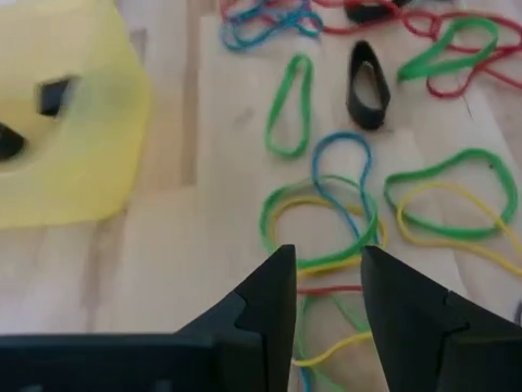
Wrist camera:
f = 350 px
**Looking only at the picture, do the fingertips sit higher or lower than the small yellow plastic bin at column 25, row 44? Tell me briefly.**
The fingertips are lower in the picture.

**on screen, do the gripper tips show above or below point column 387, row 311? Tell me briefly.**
In the image, the gripper tips are above point column 387, row 311.

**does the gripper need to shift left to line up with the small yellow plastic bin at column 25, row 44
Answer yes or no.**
Yes.

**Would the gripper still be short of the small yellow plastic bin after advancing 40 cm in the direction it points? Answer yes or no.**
No.

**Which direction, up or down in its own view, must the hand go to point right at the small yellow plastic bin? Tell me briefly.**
Direction: up.

